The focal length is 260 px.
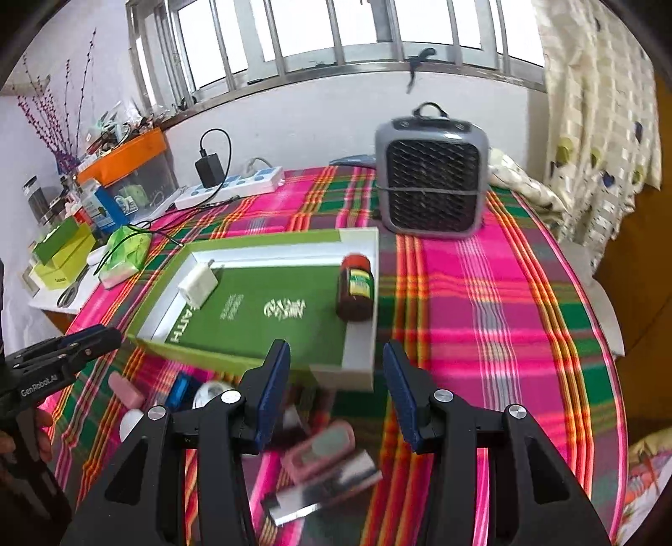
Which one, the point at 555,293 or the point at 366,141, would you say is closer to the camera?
the point at 555,293

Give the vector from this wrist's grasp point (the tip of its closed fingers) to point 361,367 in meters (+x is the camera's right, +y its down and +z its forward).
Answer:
(0.019, 0.026, 0.053)

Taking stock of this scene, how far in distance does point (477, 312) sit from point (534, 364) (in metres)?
0.069

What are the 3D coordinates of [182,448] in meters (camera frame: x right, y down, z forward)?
(-0.050, 0.055, 0.061)

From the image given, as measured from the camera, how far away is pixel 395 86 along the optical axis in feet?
1.474

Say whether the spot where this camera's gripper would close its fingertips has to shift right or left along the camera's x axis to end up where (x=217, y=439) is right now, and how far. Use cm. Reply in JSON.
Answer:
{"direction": "left", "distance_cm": 3.3}

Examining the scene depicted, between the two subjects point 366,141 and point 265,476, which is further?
point 366,141

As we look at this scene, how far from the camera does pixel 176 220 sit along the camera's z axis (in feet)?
1.486

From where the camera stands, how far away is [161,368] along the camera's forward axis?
0.203 meters

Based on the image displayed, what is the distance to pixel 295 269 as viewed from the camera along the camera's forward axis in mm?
270

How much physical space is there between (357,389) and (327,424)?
3.3cm

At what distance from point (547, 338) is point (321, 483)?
206 millimetres

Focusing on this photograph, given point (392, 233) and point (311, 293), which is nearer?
point (311, 293)

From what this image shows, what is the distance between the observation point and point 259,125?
21.35 inches

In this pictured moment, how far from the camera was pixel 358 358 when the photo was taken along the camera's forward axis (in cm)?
18.7

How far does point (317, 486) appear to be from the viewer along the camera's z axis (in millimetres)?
119

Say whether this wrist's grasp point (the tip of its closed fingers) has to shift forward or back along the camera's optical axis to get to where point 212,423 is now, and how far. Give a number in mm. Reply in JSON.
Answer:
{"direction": "back", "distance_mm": 68}

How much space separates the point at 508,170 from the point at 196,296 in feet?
1.608

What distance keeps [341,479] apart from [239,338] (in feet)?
0.482

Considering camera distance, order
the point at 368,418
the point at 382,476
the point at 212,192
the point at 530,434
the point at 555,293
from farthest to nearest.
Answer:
the point at 212,192 → the point at 555,293 → the point at 368,418 → the point at 382,476 → the point at 530,434

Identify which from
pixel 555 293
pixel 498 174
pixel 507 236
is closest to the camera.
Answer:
pixel 555 293

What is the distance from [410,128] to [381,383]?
218mm

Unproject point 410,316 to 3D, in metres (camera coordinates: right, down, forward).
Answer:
(0.063, 0.028, 0.207)

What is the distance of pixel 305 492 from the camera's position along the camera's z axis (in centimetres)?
11.6

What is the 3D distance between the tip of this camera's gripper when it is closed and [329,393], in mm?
60

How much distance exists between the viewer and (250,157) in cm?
60.3

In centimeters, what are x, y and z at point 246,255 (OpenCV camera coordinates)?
(-10.2, -3.1, 29.0)
